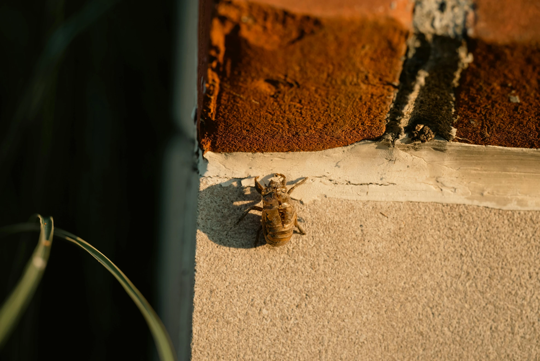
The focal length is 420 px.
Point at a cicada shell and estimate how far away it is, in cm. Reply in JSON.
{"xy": [276, 212], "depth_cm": 16.1}
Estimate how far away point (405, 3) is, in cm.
11.9
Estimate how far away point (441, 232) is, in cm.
16.7
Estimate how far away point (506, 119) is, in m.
0.147
